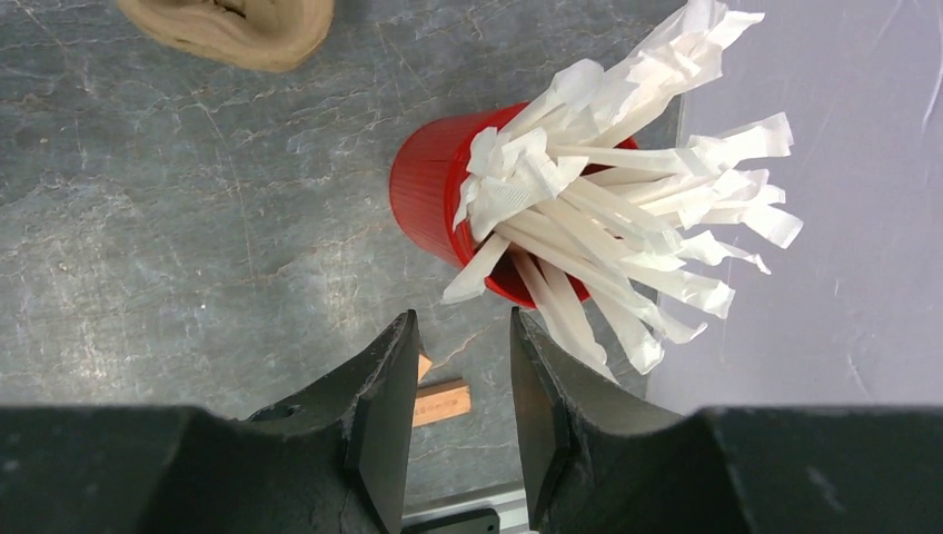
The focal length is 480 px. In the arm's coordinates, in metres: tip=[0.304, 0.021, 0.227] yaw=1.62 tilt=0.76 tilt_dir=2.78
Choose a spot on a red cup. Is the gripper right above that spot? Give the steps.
Red cup: at (427, 175)
Where the gripper would land: (359, 234)
Gap right in the picture ~ 0.025 m
Gap up in the picture ~ 0.044 m
Picture right, in the arm's axes = (cos(yaw), sin(yaw)) = (cos(1.62), sin(1.62)) = (-0.049, 0.999)
Picture up, in the arm's axes = (-sin(yaw), cos(yaw)) = (-0.999, -0.049)
Move = gap right * picture right + gap up * picture up = 0.025 * (-0.049, 0.999) + 0.044 * (-0.999, -0.049) = (-0.045, 0.023) m
New position = tip + move = (0.304, 0.021) + (-0.045, 0.023) = (0.259, 0.044) m
Distance to move = sqrt((-0.045)**2 + 0.023**2) = 0.051 m
Lined up (within 0.02 m)? 0.051 >= 0.02, so no
